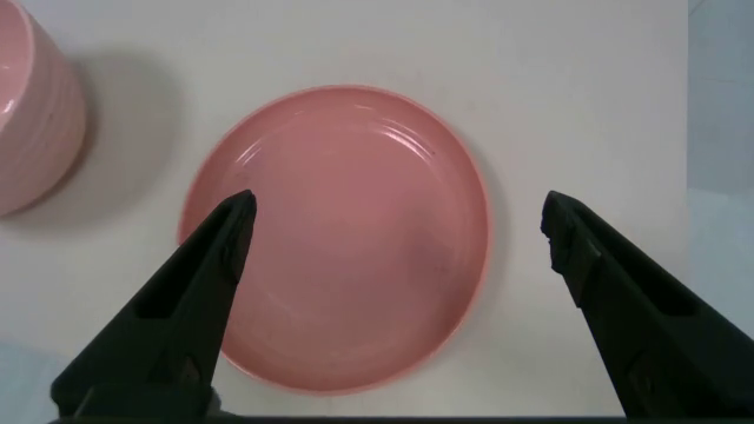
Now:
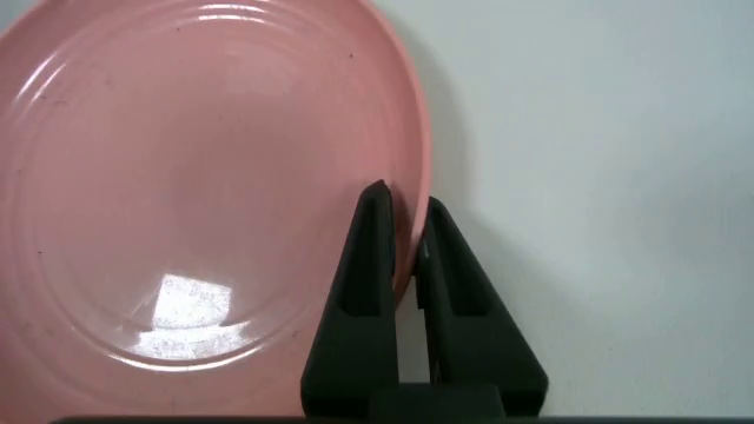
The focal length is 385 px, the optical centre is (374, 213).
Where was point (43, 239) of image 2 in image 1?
hidden
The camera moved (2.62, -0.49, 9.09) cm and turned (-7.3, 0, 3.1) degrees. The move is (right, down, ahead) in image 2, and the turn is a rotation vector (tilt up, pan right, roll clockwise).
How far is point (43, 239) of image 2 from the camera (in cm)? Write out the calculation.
In image 1: hidden, so can't triangulate
Estimated depth ~ 14.9 cm
